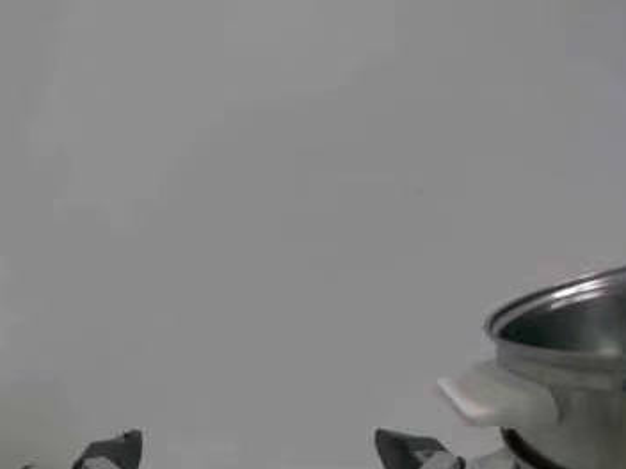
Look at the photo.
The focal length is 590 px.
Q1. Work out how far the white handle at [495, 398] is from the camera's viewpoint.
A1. 31.1cm

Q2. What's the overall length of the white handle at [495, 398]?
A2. 6.6cm

